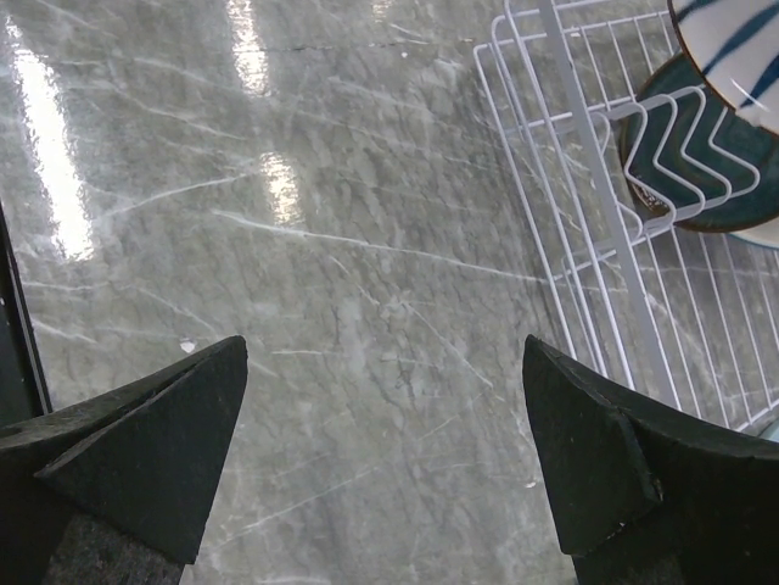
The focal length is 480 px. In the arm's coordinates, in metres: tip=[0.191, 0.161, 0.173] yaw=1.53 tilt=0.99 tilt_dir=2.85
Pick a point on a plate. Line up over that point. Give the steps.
Plate: at (750, 143)
Spot straight below the gripper: (302, 336)
Gap right in the image ~ 0.293 m
Gap up in the image ~ 0.132 m
Image right, in the arm's axes = (cos(yaw), sin(yaw)) = (cos(1.53), sin(1.53)) = (0.041, 0.999)
Image up, in the arm's axes = (-sin(yaw), cos(yaw)) = (-0.999, 0.041)
Move = gap right * image right + gap up * image up = 0.293 * (0.041, 0.999) + 0.132 * (-0.999, 0.041) = (-0.120, 0.298) m
Goal = tip + move = (0.191, 0.161) + (-0.120, 0.298) = (0.071, 0.459) m
Distance to move = sqrt((-0.120)**2 + 0.298**2) = 0.321 m
Already lined up (within 0.02 m)? 0.321 >= 0.02, so no
